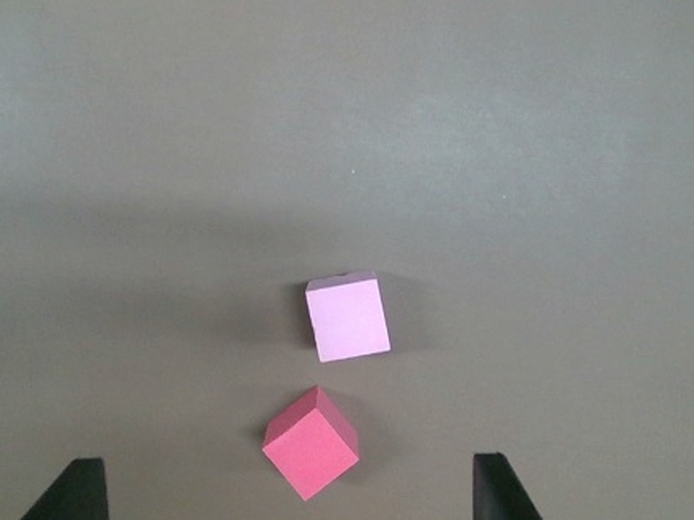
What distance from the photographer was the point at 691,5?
1.741 ft

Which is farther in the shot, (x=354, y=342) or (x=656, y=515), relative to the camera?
(x=656, y=515)

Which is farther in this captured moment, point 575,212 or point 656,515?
point 656,515

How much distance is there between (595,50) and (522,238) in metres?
0.175

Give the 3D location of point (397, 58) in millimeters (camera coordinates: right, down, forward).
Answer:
(44, -176, 538)

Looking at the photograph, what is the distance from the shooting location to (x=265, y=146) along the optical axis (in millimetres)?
549

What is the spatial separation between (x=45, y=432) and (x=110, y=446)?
0.063m

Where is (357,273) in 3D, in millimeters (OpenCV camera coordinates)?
(9, 12, 562)

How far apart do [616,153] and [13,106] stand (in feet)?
1.770

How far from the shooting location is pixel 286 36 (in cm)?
53.6

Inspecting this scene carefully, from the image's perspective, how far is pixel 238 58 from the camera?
539 millimetres

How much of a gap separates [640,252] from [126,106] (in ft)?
1.568

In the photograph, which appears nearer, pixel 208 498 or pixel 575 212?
pixel 575 212

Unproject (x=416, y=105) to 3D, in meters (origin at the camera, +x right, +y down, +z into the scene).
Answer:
(0.061, -0.137, 0.544)

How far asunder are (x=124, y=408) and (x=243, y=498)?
5.54 inches

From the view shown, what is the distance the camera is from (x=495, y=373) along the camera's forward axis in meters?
0.575

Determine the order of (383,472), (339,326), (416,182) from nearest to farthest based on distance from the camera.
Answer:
(339,326), (416,182), (383,472)

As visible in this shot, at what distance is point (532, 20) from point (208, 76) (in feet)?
0.943

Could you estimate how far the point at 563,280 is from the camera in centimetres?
56.4

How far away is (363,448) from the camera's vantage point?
58.6 centimetres

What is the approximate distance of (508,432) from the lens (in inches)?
22.95

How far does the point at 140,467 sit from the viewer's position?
59.0 centimetres

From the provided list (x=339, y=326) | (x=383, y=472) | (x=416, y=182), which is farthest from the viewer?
(x=383, y=472)
